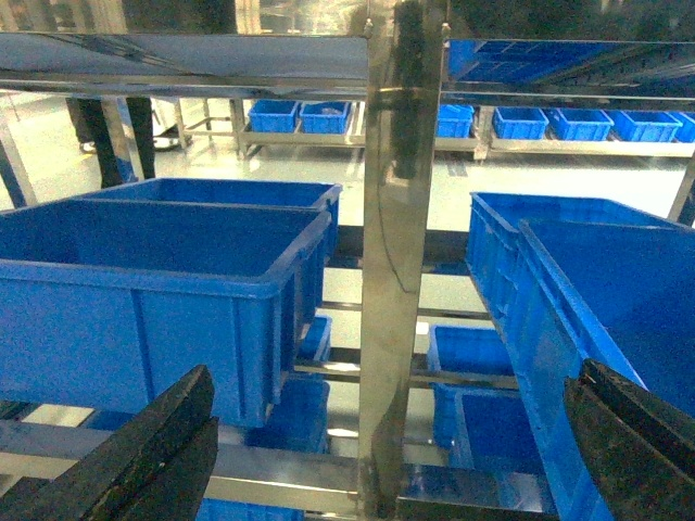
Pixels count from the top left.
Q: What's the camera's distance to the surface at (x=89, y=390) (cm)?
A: Approx. 47.3cm
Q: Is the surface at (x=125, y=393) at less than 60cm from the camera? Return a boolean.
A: True
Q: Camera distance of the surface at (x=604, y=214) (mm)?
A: Approx. 989mm
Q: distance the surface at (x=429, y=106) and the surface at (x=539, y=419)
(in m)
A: Approx. 0.344m
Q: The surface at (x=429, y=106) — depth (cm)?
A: Approx. 24.3cm
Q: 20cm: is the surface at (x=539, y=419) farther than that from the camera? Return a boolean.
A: True
